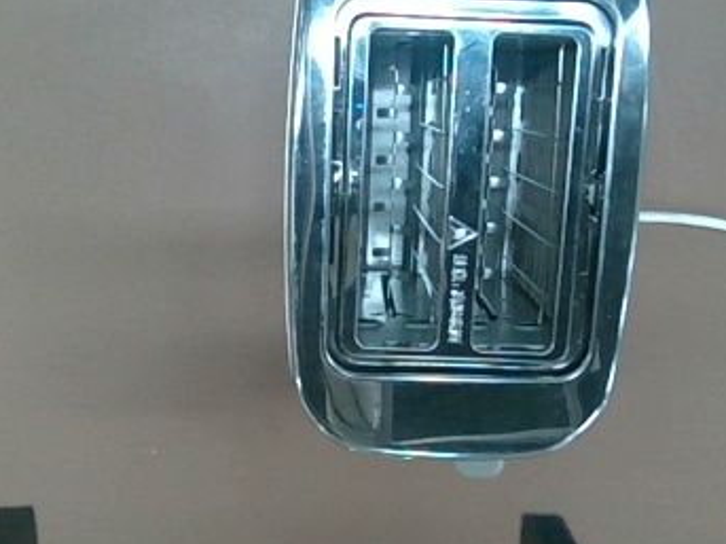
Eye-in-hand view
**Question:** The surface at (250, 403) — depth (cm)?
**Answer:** 57

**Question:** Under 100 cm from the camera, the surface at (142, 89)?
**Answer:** Yes.

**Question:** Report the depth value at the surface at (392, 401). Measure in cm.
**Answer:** 37

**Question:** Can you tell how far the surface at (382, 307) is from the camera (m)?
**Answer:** 0.43

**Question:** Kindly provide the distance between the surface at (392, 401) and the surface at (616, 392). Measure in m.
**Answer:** 0.26

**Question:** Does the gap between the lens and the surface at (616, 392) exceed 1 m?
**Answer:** No.

